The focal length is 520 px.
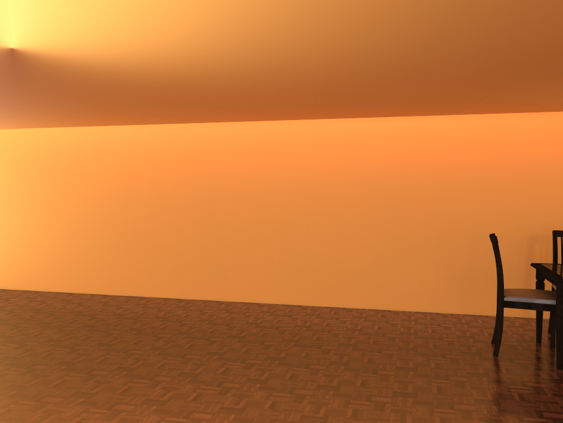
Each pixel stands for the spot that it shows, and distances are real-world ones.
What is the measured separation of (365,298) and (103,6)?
371 centimetres

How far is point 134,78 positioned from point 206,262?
8.77 ft

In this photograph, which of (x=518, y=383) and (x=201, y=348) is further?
(x=201, y=348)

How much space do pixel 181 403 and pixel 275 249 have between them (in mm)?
2503

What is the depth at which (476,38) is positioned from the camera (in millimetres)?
2124

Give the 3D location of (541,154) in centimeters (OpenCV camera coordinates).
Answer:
(222, -49, 446)

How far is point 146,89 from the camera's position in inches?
126

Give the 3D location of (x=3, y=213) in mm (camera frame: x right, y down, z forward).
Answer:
(-3082, 27, 5860)

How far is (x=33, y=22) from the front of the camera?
6.42 ft

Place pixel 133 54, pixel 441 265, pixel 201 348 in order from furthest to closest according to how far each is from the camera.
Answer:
pixel 441 265
pixel 201 348
pixel 133 54

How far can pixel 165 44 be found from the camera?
7.34 ft

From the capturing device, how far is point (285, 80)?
2.95 m

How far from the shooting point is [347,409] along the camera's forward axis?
2627 millimetres

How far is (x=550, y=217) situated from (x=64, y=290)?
4.88 metres

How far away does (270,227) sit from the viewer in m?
5.09

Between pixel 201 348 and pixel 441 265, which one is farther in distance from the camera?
pixel 441 265

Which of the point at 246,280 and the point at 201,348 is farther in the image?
the point at 246,280

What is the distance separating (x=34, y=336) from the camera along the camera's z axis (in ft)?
13.0

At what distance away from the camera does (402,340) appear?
3.84m

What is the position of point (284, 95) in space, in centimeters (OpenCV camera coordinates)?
(2, -75, 340)

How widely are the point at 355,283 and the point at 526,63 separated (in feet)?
9.17

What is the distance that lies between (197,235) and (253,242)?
1.95 feet

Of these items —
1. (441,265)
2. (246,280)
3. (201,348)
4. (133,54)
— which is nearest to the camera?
(133,54)
